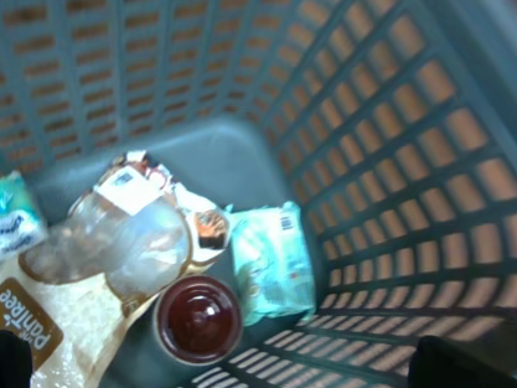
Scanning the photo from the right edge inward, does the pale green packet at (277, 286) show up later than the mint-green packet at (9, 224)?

no

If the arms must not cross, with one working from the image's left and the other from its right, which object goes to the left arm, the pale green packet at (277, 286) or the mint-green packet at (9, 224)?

the mint-green packet

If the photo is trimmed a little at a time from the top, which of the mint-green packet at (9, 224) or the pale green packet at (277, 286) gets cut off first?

the mint-green packet

